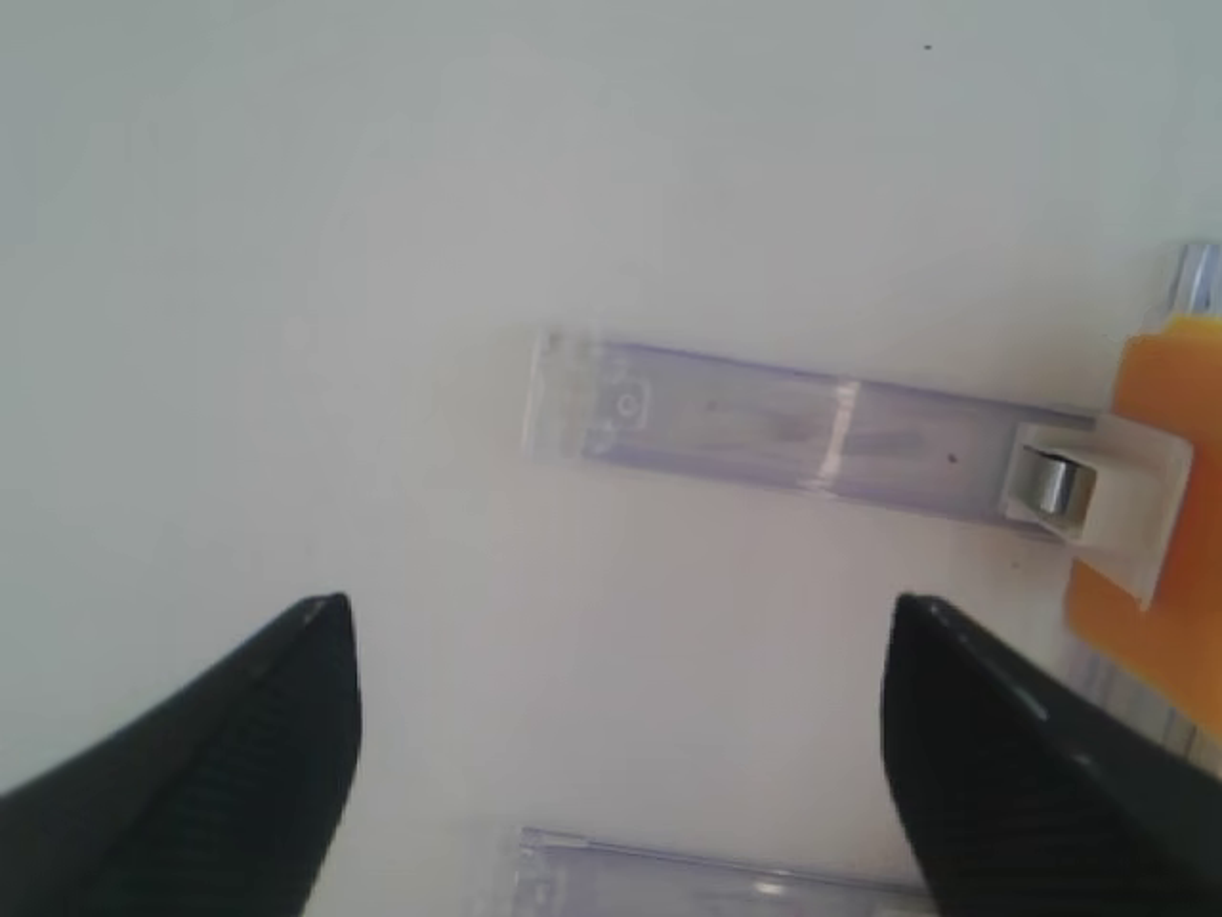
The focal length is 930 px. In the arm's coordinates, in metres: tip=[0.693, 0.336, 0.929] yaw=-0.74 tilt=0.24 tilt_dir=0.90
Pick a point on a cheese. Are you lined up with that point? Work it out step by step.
Cheese: at (1146, 409)
Spot straight below the gripper: (620, 446)
Gap right in the picture ≈ 0.131 m
Gap up in the picture ≈ 0.014 m
Picture right, in the arm's axes = (cos(yaw), sin(yaw)) = (cos(-0.74), sin(-0.74)) = (0.738, -0.674)
Picture up, in the arm's axes = (-sin(yaw), cos(yaw)) = (0.674, 0.738)
Move = gap right × picture right + gap up × picture up = 0.131 × (0.738, -0.674) + 0.014 × (0.674, 0.738) = (0.106, -0.078) m
Goal = tip + move = (0.693, 0.336) + (0.106, -0.078) = (0.799, 0.258) m
Distance to move = √(0.106² + (-0.078)²) = 0.132 m
Lined up (within 0.02 m)? 0.132 ≥ 0.02, so no
